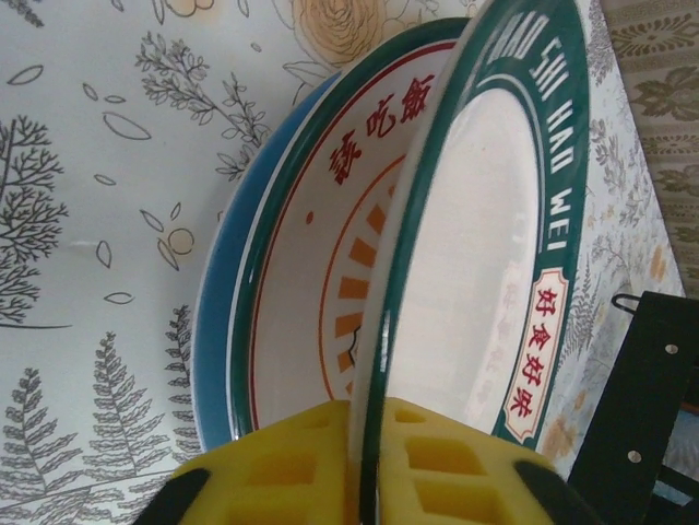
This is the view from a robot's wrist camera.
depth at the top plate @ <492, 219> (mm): 171
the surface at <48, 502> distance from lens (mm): 108
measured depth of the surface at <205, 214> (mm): 123
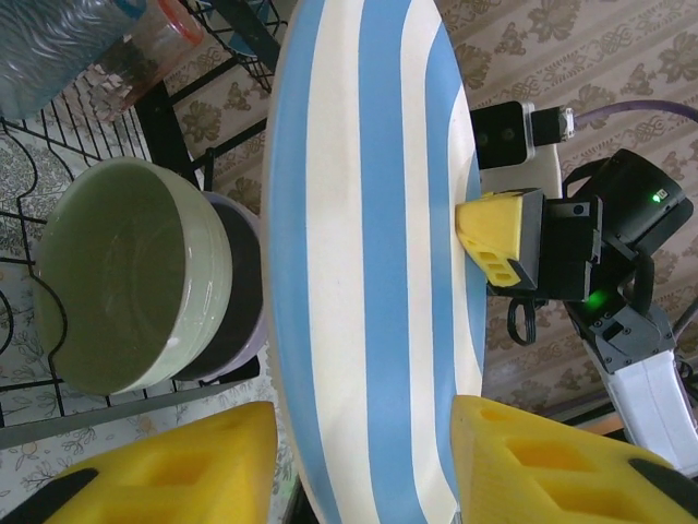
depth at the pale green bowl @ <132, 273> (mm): 315
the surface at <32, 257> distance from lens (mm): 317
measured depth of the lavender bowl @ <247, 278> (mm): 322
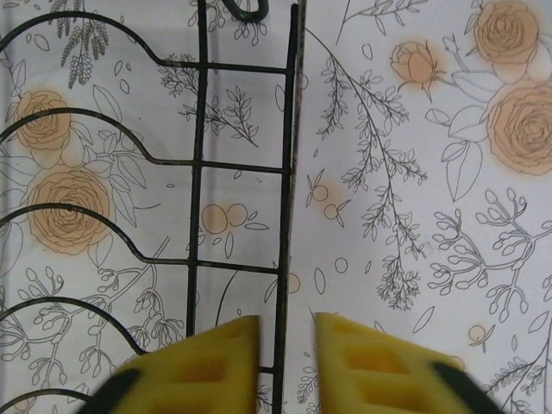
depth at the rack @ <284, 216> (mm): 144
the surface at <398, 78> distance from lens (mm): 141
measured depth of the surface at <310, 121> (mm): 143
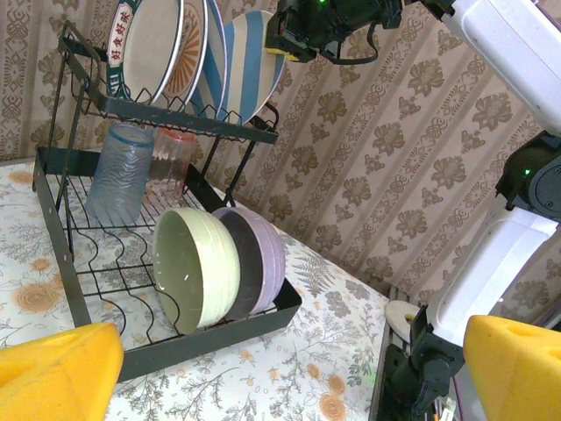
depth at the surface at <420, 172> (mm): 723
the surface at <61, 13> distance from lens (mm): 563
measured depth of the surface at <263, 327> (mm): 470
